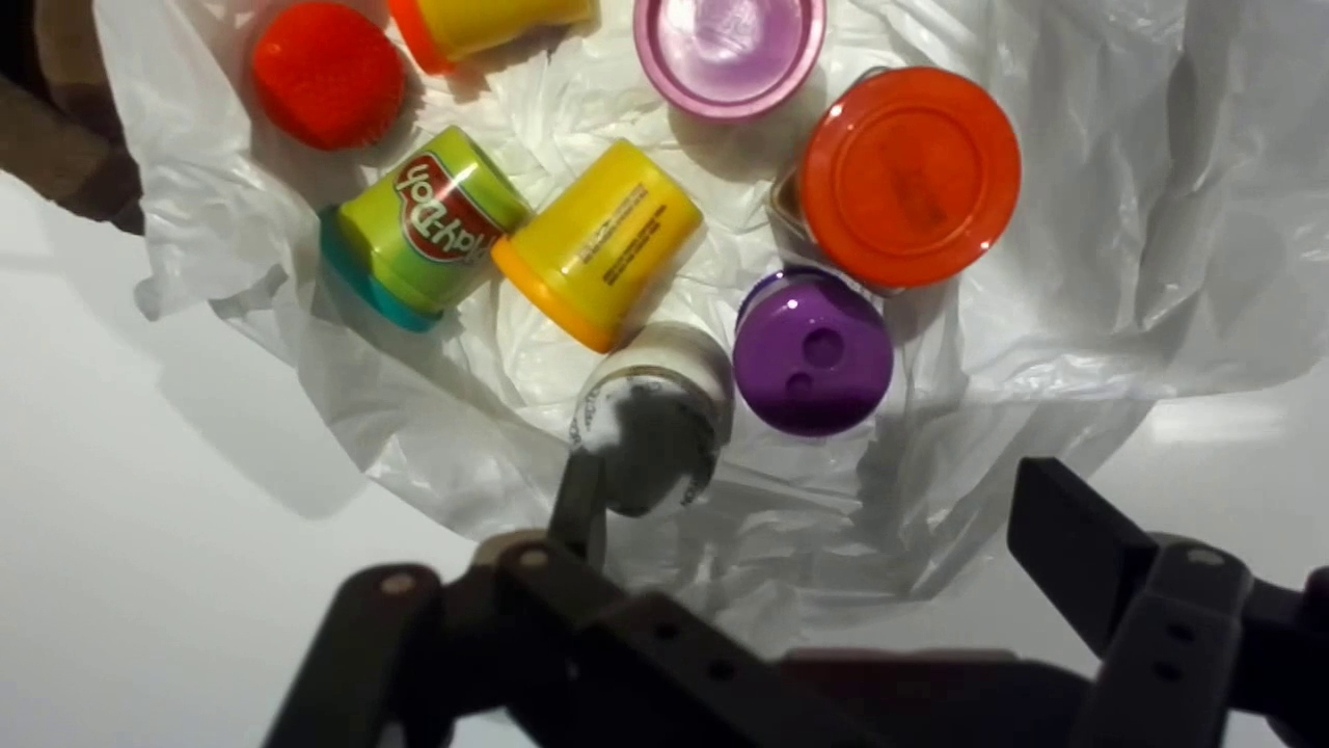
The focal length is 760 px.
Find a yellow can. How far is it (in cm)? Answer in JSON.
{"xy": [608, 237], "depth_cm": 23.1}
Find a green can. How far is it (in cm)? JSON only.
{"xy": [425, 224], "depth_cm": 23.7}
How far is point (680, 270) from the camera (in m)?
0.269
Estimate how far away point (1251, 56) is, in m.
0.186
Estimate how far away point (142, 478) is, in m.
0.333
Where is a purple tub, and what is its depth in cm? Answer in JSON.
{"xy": [812, 358], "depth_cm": 21.7}
